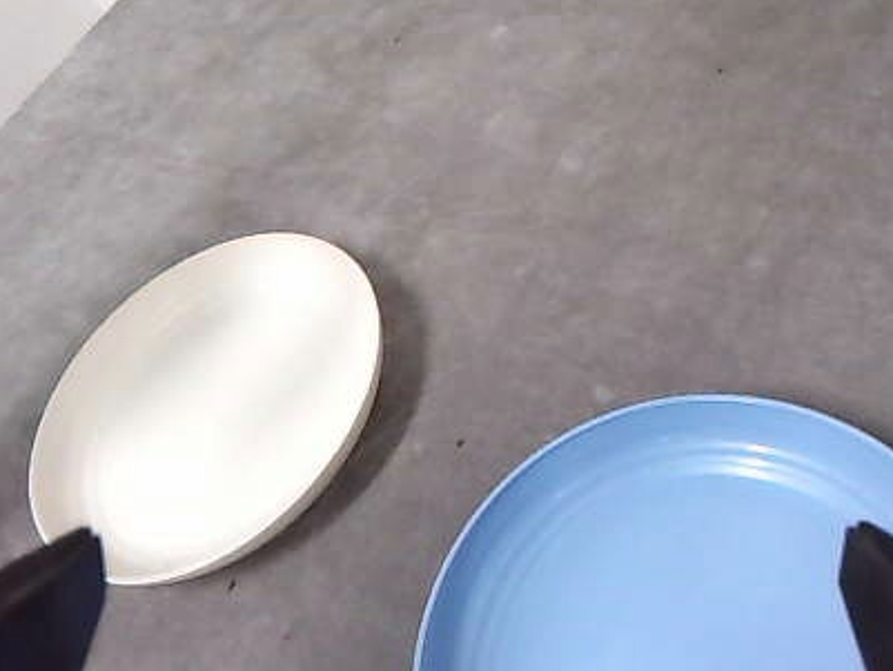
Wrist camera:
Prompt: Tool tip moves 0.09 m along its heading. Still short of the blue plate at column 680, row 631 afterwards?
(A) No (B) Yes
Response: B

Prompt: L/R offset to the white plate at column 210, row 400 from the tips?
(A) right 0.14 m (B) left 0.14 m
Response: B

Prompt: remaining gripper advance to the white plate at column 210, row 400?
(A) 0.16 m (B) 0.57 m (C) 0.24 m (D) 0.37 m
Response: D

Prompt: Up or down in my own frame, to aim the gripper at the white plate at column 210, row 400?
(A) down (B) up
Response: A

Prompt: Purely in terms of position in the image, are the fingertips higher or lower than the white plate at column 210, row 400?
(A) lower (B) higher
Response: A

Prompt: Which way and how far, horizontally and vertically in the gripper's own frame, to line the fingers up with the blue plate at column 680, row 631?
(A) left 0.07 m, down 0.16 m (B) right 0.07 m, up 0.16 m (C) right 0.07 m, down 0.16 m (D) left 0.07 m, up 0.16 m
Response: C

